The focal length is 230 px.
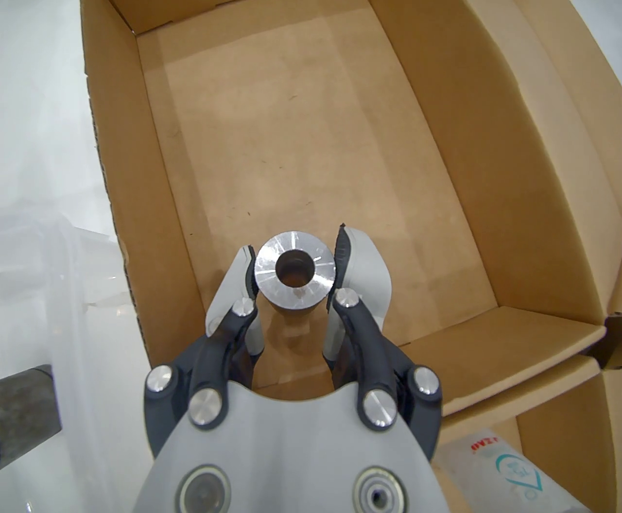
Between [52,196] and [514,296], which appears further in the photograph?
[52,196]

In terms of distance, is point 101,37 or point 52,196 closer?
point 101,37

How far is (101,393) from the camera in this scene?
0.533 feet

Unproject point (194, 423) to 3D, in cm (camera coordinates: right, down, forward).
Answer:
(-2.5, 4.2, 5.3)

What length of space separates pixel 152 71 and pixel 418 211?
23.9 cm

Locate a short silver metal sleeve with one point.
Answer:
[315, 281]

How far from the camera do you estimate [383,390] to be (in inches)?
2.38

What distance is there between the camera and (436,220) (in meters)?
0.166

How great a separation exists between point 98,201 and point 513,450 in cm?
31.2

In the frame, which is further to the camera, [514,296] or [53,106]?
[53,106]

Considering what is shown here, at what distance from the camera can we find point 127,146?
13.4cm

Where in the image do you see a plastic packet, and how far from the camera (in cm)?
(506, 472), 9.5 cm

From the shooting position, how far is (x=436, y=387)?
65 mm

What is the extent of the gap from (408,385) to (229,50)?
9.82 inches

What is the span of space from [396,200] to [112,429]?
26.7 cm

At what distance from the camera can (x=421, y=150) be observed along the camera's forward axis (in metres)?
0.171

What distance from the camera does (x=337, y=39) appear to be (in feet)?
0.596

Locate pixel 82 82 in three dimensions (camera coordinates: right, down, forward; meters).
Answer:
(-0.189, -0.144, 0.188)

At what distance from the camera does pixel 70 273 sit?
17.0 cm
